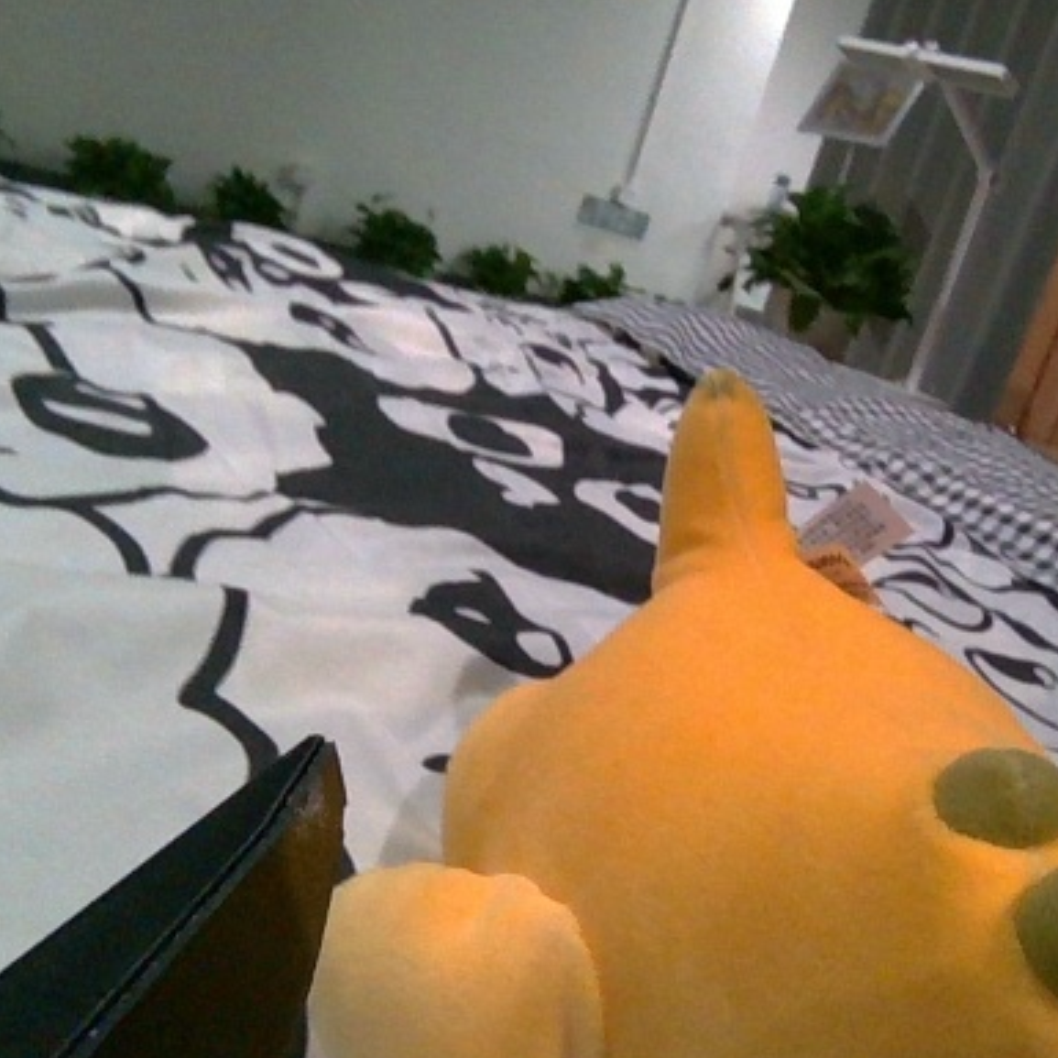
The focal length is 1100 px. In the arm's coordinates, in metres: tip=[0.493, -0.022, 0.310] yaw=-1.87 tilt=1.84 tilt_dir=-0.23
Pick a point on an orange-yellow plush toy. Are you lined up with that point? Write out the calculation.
Orange-yellow plush toy: at (751, 960)
Spot straight below the gripper: below the picture
Offset right in the picture ≈ 0.013 m
Offset up in the picture ≈ 0.042 m
Picture right, in the arm's axes = (cos(yaw), sin(yaw)) = (cos(-1.87), sin(-1.87)) = (-0.295, -0.956)
Picture up, in the arm's axes = (-sin(yaw), cos(yaw)) = (0.956, -0.295)
Move = offset right × picture right + offset up × picture up = 0.013 × (-0.295, -0.956) + 0.042 × (0.956, -0.295) = (0.036, -0.025) m
New position = tip + move = (0.493, -0.022) + (0.036, -0.025) = (0.529, -0.047) m
Distance to move = √(0.036² + (-0.025)²) = 0.044 m
Lined up (within 0.02 m)? 0.044 ≥ 0.02, so no
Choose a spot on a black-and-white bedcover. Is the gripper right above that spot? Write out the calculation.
Black-and-white bedcover: at (89, 523)
Spot straight below the gripper: below the picture
Offset right in the picture ≈ -0.213 m
Offset up in the picture ≈ 0.304 m
Picture right, in the arm's axes = (cos(yaw), sin(yaw)) = (cos(-1.87), sin(-1.87)) = (-0.295, -0.956)
Picture up, in the arm's axes = (-sin(yaw), cos(yaw)) = (0.956, -0.295)
Move = offset right × picture right + offset up × picture up = -0.213 × (-0.295, -0.956) + 0.304 × (0.956, -0.295) = (0.353, 0.114) m
New position = tip + move = (0.493, -0.022) + (0.353, 0.114) = (0.846, 0.092) m
Distance to move = √(0.353² + 0.114²) = 0.371 m
Lined up (within 0.02 m)? 0.371 ≥ 0.02, so no
